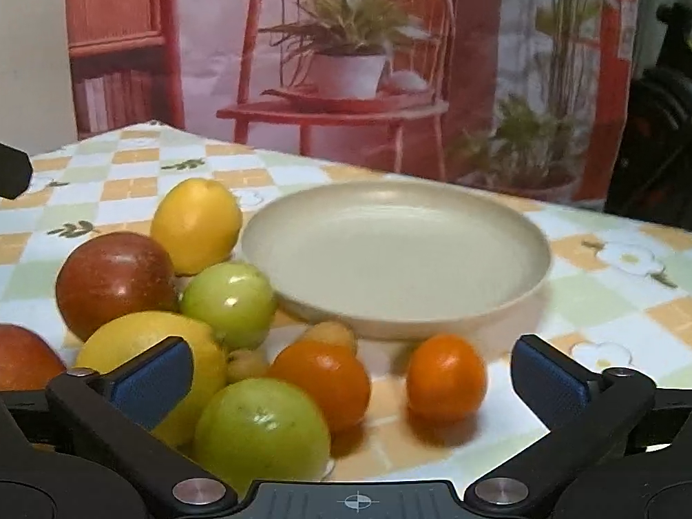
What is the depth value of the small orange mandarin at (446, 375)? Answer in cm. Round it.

Roughly 20 centimeters from the viewpoint.

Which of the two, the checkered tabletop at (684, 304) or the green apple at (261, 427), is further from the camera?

The checkered tabletop is more distant.

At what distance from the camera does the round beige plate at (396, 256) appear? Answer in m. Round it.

That's 0.34 meters.

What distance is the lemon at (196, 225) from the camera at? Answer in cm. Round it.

That's 30 centimeters.

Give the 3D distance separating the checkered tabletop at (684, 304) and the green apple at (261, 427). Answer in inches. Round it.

approx 11 inches

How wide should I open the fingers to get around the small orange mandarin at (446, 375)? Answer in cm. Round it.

The small orange mandarin at (446, 375): about 3 centimeters.

